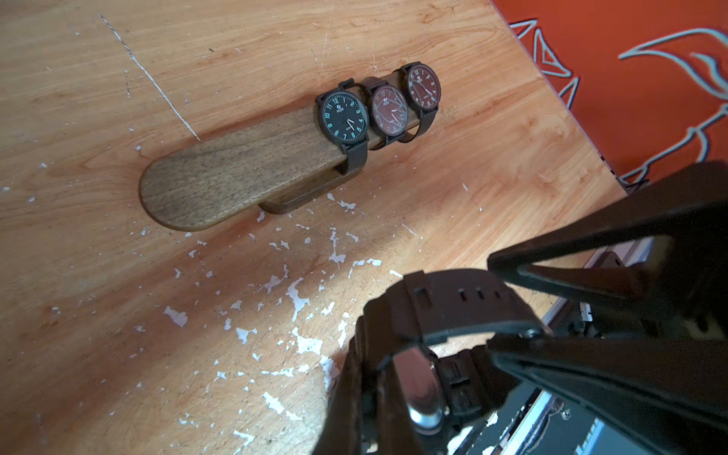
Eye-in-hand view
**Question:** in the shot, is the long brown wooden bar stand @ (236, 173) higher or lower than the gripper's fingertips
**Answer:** higher

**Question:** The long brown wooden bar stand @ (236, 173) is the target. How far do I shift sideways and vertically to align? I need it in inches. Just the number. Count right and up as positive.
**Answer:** -3.6, 1.4

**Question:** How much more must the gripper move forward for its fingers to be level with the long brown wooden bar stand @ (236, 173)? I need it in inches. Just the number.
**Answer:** 4.3

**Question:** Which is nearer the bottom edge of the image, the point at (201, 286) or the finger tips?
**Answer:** the finger tips

